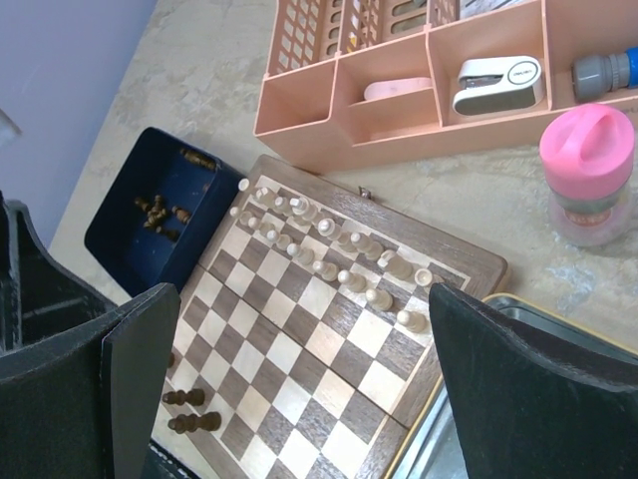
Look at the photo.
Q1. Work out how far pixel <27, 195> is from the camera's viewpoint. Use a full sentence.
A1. From the viewpoint of this photo, pixel <27, 195> is 28 inches away.

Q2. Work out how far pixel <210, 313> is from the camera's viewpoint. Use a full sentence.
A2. From the viewpoint of this photo, pixel <210, 313> is 18 inches away.

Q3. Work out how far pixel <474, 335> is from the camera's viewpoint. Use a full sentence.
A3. From the viewpoint of this photo, pixel <474, 335> is 4 inches away.

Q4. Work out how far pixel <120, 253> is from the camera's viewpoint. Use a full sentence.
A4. From the viewpoint of this photo, pixel <120, 253> is 24 inches away.

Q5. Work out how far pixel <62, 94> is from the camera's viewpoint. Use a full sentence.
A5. From the viewpoint of this photo, pixel <62, 94> is 28 inches away.

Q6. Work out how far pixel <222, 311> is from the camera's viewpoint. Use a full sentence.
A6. From the viewpoint of this photo, pixel <222, 311> is 17 inches away.

